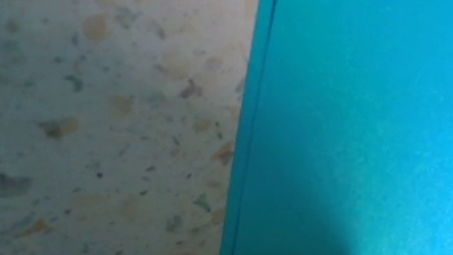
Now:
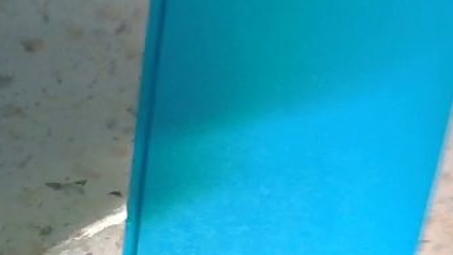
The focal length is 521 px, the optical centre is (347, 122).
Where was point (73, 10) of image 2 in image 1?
[119, 69]
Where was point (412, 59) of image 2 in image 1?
out of view
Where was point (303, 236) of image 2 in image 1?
out of view
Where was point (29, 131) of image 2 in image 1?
[58, 251]
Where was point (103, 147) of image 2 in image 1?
out of view
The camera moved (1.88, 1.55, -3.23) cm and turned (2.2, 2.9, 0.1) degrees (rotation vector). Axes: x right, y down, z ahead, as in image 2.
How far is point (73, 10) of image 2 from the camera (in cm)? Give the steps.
Same point in image 1: (119, 69)
Lens distortion: small
Without the rotation = (119, 69) rotated by (-2.2, -2.9, -0.1) degrees = (88, 89)
Shift in y = 89 - 10 = 79 px
Pixels from centre = 89 - 122 = -33 px
Depth = (focal length * move down - pixels from centre * move ahead) / shift = (521 * 1.55 - (-33) * (-3.23)) / 79 = (807.55 - 106.59) / 79 = 700.96 / 79 = 8.9 cm
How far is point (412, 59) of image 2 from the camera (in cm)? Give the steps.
Same point in image 1: out of view, so can't triangulate
Depth: about 14.7 cm
